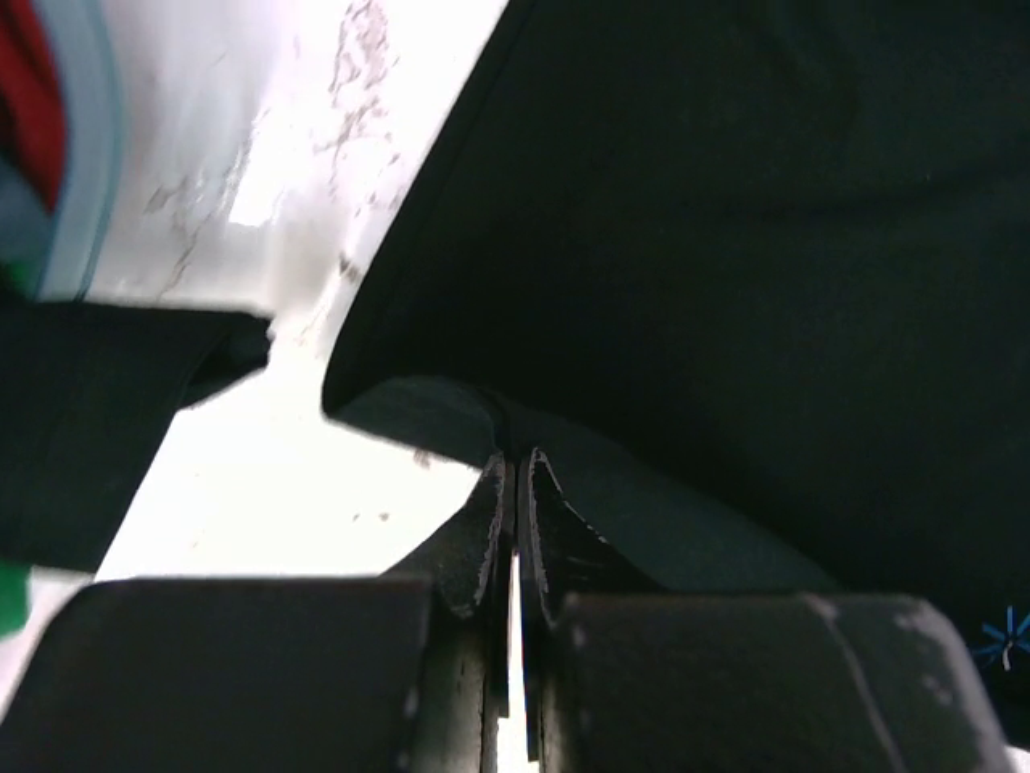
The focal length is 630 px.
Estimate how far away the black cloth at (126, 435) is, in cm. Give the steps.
Real span ≈ 5.7 cm
Opposite edges: (120, 523), (135, 308)
Apparent span = √((135 − 120)² + (523 − 308)²) = 216 px
Distance = focal length × real span ÷ apparent span = 630 × 5.7 ÷ 216 = 16.6 cm
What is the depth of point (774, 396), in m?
0.303
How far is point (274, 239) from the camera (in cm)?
23.6
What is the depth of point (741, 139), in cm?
25.6
